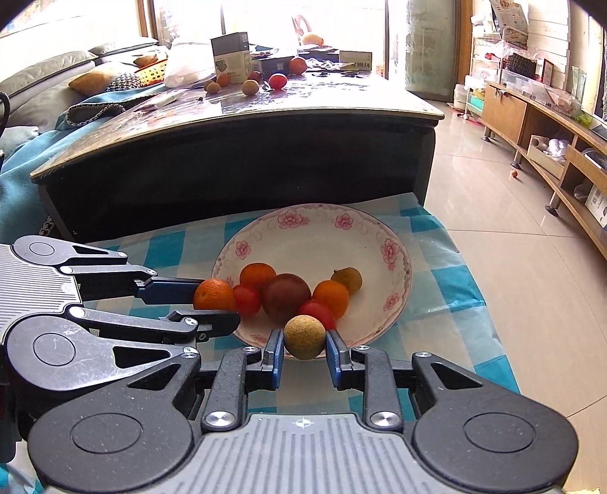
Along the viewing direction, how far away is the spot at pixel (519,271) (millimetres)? About 631 millimetres.
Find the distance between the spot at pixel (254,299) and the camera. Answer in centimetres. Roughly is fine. About 23 centimetres.
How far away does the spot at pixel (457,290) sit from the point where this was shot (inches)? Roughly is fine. About 10 inches.
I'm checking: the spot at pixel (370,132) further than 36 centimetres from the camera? No.
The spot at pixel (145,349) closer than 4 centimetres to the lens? No.
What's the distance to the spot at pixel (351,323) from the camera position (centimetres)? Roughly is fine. About 24 centimetres.
